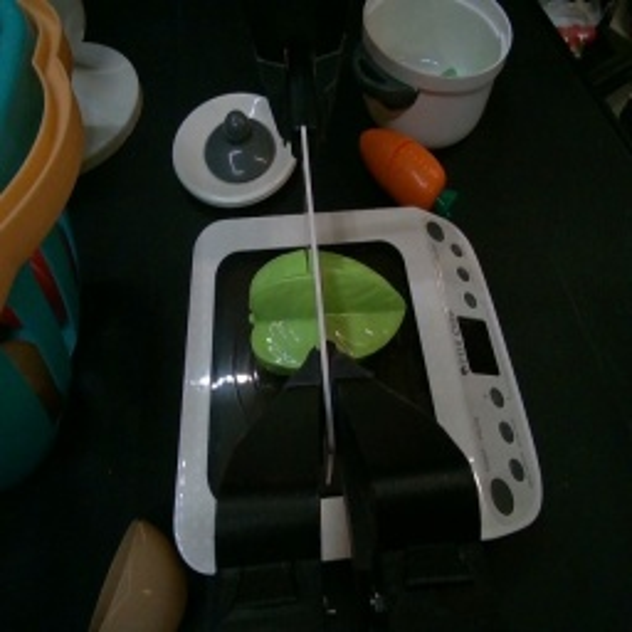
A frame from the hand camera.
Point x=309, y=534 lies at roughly 7.1 centimeters from the camera.
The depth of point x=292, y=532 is 7.1 centimeters.
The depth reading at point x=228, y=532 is 7.1 centimeters.
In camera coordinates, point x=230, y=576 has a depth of 7.0 centimeters.
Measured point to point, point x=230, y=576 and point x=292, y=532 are 1.3 centimeters apart.
